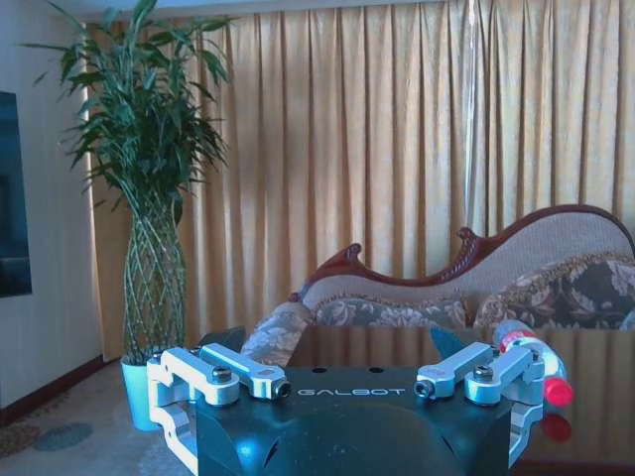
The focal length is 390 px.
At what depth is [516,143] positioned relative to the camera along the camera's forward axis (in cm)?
244.4

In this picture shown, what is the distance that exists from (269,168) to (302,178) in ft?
0.745

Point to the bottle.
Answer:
[548,353]

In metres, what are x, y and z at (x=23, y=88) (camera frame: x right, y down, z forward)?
(-1.632, -0.854, 2.135)

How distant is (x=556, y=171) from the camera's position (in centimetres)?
244.0

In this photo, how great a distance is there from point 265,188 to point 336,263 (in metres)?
0.860

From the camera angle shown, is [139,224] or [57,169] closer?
[139,224]

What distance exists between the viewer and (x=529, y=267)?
1.845 metres

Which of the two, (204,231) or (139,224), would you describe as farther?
(204,231)

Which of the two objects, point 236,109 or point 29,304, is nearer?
point 29,304

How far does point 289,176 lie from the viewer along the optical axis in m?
2.574

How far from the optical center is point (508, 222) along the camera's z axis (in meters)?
2.441

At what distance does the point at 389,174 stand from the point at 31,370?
2384mm

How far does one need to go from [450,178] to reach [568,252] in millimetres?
846

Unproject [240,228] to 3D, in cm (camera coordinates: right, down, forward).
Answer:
(-52.8, -10.0, 262.2)

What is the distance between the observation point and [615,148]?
238.0 centimetres

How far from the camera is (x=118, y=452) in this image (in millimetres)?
1755

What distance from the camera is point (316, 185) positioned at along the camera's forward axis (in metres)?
2.563
